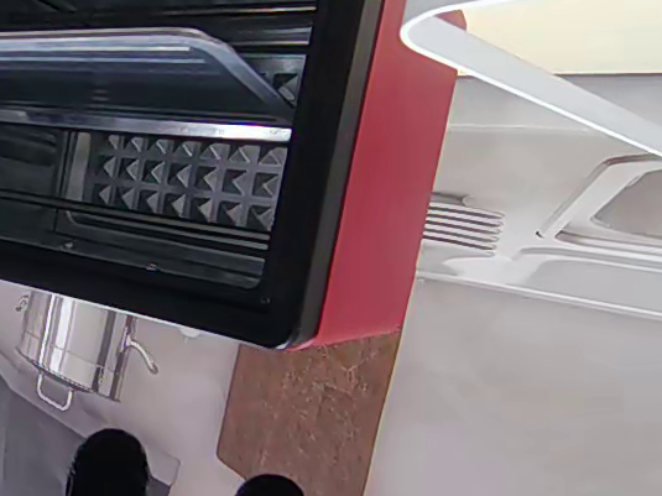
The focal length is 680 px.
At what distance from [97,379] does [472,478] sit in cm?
39.0

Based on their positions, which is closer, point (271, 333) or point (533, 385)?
point (271, 333)

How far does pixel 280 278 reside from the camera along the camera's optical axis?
23.9cm

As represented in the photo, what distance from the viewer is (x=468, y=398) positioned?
57.9cm

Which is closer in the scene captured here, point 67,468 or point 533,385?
point 533,385

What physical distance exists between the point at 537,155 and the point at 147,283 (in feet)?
1.27

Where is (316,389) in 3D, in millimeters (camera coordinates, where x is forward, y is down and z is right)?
(618, 125, -15)

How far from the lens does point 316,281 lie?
24.2 centimetres

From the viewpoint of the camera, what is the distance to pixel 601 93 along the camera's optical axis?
55.8cm

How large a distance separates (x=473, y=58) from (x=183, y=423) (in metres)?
0.55

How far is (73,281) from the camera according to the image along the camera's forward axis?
10.58 inches

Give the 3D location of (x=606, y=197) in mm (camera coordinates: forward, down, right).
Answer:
(554, -33, 181)

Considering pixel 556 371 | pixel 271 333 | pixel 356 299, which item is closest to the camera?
pixel 271 333

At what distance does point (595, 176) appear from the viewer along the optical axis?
1.820 ft

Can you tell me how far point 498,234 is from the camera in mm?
577

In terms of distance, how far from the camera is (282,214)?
239 millimetres

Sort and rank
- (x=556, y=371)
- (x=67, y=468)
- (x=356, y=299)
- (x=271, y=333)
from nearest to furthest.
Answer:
(x=271, y=333) < (x=356, y=299) < (x=556, y=371) < (x=67, y=468)

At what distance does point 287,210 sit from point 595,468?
40.1 centimetres

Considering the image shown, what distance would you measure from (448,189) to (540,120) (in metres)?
0.08

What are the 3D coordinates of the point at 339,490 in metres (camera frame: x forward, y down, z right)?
(0.602, 0.209, 0.006)

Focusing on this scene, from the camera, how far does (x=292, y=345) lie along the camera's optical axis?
0.788ft

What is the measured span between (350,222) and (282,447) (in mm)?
407
